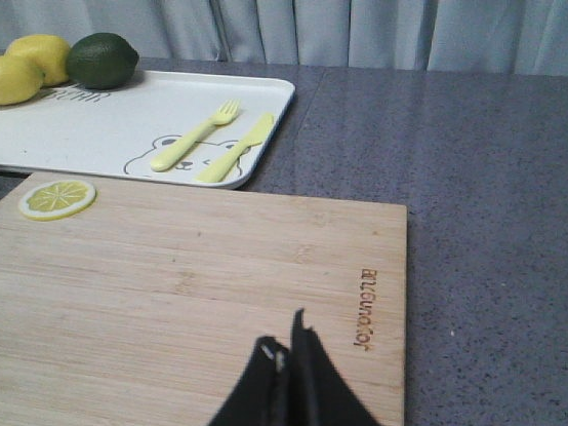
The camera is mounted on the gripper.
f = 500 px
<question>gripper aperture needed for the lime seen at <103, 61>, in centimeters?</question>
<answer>Approx. 8.4 cm.</answer>
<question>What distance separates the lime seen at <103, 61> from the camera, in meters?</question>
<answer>Approx. 0.618 m.</answer>
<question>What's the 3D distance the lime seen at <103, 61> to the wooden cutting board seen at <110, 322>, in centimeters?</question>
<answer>Approx. 42.3 cm.</answer>
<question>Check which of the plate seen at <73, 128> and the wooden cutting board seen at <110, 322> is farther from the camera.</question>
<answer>The plate.</answer>
